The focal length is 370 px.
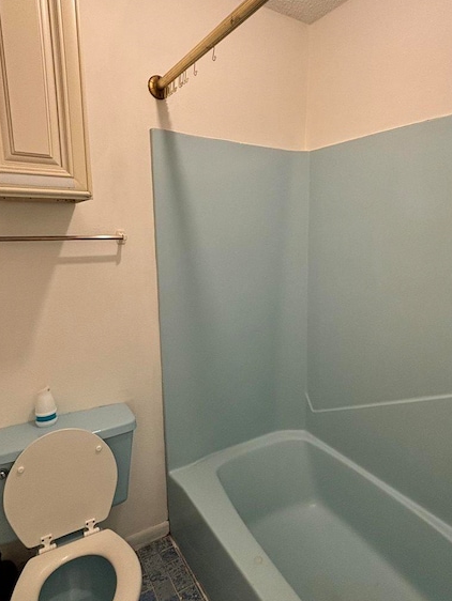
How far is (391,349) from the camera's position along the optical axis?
5.06 ft

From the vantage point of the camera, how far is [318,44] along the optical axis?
1750 millimetres

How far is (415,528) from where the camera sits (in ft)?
4.77

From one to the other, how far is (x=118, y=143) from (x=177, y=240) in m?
0.43

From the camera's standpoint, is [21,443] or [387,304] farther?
[387,304]

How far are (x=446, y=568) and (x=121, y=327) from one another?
1.56 m

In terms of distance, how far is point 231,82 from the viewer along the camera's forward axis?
5.34 ft

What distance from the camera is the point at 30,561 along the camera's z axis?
1.28 m

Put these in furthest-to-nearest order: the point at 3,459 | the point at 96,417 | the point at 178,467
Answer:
the point at 178,467, the point at 96,417, the point at 3,459

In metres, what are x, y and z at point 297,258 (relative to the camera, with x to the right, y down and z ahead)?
(0.38, -0.22, 1.93)

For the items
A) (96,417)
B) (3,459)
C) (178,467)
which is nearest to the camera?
(3,459)

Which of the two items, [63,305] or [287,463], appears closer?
[63,305]

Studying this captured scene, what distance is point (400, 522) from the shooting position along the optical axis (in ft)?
4.97

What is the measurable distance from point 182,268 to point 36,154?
710 millimetres

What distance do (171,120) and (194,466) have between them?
156 centimetres

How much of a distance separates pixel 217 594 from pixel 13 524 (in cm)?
79

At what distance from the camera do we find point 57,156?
113 cm

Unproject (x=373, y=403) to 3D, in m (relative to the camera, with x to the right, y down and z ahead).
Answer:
(0.68, 0.47, 1.64)

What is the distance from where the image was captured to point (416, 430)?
4.80 feet

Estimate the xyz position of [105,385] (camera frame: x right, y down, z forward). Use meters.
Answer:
(-0.49, 0.35, 1.57)

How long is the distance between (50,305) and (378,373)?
54.3 inches

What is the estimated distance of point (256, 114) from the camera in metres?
1.71

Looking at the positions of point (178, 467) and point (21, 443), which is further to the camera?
point (178, 467)
